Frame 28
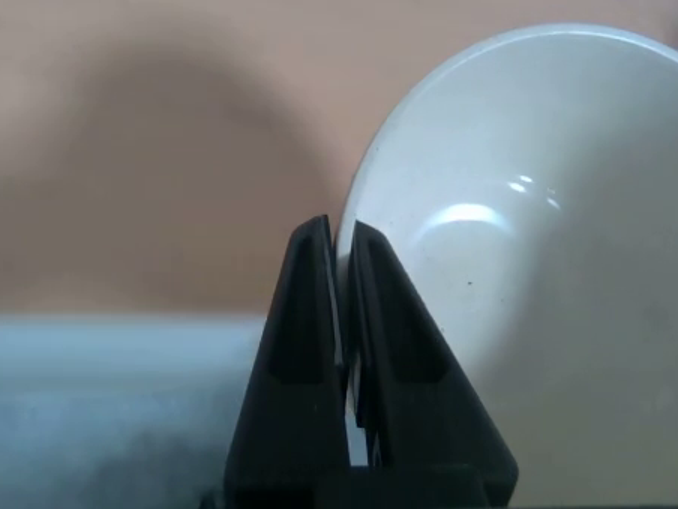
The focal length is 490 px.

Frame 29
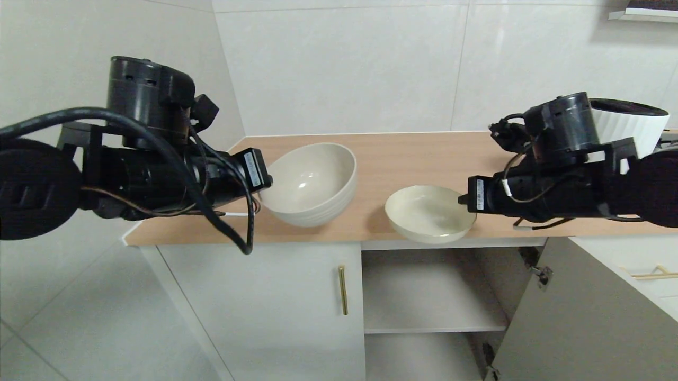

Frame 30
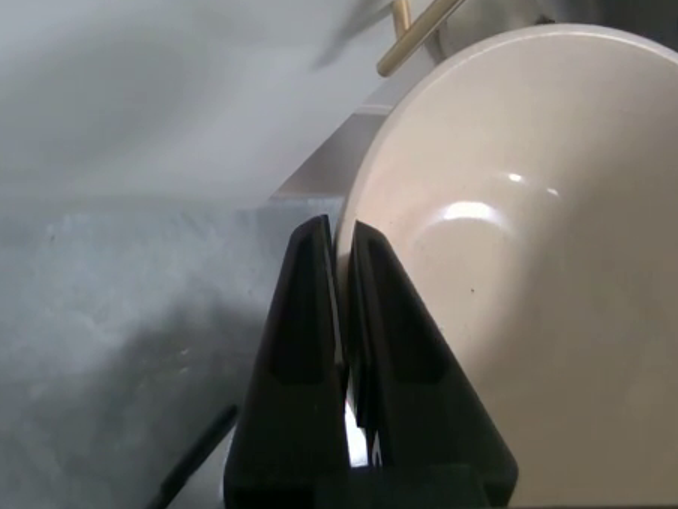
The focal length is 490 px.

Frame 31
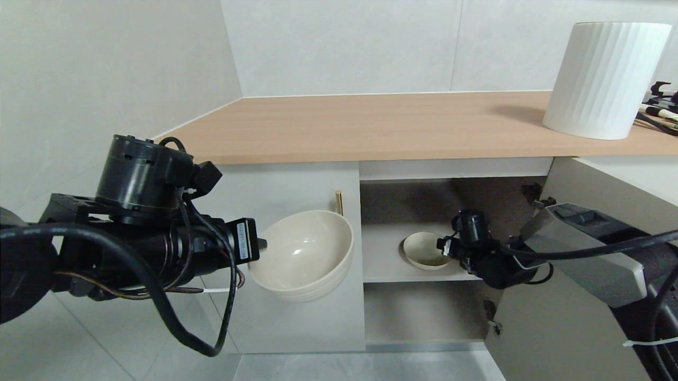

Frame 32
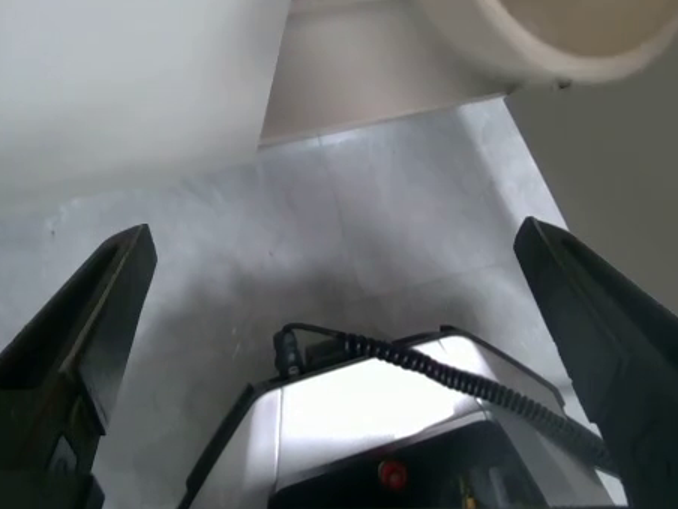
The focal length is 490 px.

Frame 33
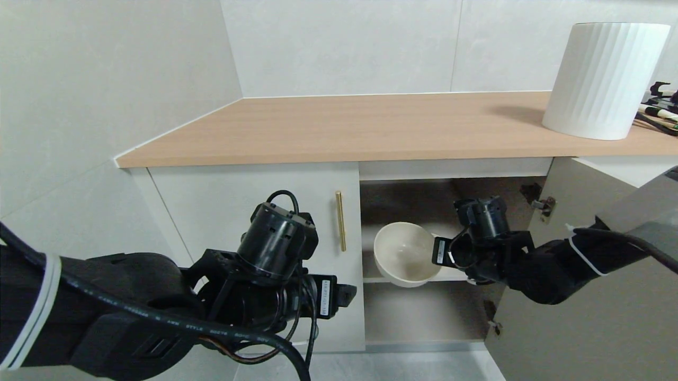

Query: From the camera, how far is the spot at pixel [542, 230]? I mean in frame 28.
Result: Approximately 8.3 in
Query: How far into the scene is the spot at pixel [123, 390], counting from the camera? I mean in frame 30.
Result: Approximately 27.8 in
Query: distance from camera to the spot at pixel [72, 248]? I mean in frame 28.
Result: Approximately 8.2 in
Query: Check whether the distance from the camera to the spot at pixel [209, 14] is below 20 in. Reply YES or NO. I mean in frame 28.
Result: YES
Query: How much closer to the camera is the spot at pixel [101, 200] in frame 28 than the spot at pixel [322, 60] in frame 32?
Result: 18.1 in
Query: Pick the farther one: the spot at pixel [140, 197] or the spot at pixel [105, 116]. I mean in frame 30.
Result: The spot at pixel [140, 197]
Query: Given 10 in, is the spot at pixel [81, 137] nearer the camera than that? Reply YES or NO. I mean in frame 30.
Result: NO
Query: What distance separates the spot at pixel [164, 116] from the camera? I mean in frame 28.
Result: Approximately 9.6 in
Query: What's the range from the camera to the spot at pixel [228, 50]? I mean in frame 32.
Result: Approximately 13.9 in
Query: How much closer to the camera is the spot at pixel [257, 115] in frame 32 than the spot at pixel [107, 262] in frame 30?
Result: 8.9 in
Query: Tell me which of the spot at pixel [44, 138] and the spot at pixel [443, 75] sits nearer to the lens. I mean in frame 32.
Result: The spot at pixel [44, 138]
